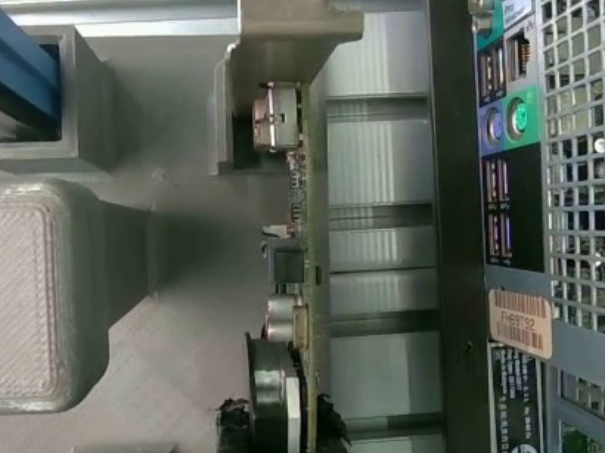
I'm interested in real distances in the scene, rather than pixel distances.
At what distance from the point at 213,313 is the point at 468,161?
4.08 inches

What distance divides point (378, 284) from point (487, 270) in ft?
0.13

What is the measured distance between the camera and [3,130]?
0.15 metres

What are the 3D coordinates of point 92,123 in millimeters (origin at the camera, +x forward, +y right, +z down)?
(178, -66, -32)

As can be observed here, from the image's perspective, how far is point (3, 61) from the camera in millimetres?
129

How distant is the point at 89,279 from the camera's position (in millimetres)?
73

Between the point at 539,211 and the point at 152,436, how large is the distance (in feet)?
0.49

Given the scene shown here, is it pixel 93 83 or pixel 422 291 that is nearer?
pixel 93 83

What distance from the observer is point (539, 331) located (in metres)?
0.17

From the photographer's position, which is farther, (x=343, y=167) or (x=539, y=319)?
(x=343, y=167)

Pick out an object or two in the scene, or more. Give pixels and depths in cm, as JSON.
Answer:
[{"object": "gpu", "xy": [289, 260], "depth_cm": 14.6}]

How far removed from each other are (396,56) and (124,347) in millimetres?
146

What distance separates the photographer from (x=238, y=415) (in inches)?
5.68

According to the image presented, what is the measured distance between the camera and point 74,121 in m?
0.16

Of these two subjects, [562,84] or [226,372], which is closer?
[562,84]

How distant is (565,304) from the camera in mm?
161

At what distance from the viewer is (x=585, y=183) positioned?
5.97 inches

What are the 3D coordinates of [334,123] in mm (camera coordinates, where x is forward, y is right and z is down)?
(218, 11, -38)
